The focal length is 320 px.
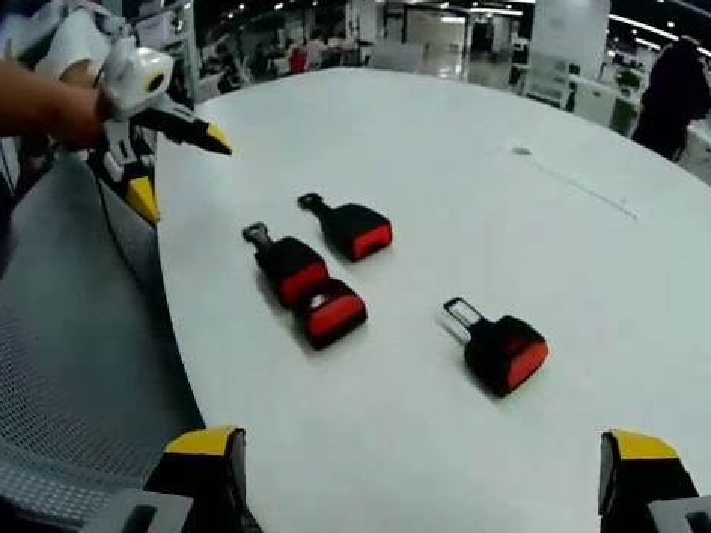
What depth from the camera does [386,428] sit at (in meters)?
0.192

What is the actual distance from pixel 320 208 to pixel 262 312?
0.161m

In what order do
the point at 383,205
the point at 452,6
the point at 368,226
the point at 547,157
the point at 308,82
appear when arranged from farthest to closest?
the point at 452,6
the point at 308,82
the point at 547,157
the point at 383,205
the point at 368,226

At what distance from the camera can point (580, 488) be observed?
0.131 metres

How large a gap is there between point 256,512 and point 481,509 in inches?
5.56

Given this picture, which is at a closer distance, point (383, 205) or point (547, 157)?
point (383, 205)

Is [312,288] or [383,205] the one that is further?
[383,205]

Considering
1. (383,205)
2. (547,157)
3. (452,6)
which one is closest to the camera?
(383,205)

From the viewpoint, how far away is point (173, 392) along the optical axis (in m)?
0.240

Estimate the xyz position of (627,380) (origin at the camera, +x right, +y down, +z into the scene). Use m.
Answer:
(0.220, 0.094, 0.180)

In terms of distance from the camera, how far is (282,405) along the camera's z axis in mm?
212

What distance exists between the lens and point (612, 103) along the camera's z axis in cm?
188.4

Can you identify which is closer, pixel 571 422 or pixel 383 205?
pixel 571 422

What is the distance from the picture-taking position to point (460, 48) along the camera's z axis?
4178 millimetres

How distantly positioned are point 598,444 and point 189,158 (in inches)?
34.01

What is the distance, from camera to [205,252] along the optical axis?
0.364m

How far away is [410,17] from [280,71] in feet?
7.472

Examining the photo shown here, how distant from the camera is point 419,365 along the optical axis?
0.226 metres

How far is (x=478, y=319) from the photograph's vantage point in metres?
0.247

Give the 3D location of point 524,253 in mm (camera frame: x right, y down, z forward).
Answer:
(179, -15, 307)

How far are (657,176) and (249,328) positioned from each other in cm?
86.1

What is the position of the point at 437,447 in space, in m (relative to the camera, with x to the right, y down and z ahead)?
(0.049, 0.117, 0.177)

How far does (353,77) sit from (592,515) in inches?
62.86
